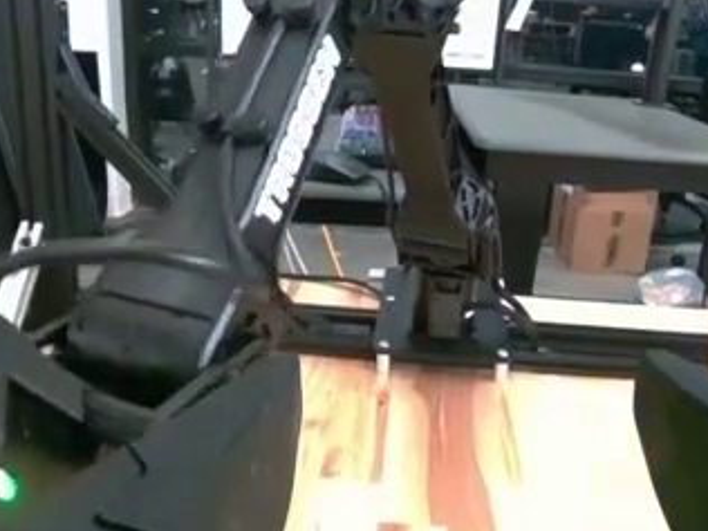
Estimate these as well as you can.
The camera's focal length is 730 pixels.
Q: Along the viewing direction, how far away is the point at (x=594, y=364)? (in metres)
A: roughly 0.6 metres
Q: Say which is nearer to the lens: the point at (x=148, y=66) or the point at (x=628, y=113).
A: the point at (x=628, y=113)
Q: Find the distance between the point at (x=151, y=115) and the point at (x=476, y=384). (in metres)
A: roughly 3.3 metres
Q: Check: the point at (x=151, y=115) nearer than 2 metres to camera? Reply YES or NO.
A: NO
